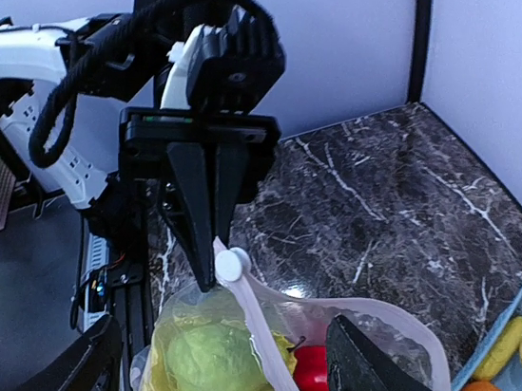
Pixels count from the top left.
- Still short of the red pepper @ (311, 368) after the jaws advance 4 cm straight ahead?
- yes
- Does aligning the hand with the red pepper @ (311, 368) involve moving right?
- yes
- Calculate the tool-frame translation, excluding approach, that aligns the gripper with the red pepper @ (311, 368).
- 6.9 cm right, then 14.7 cm down
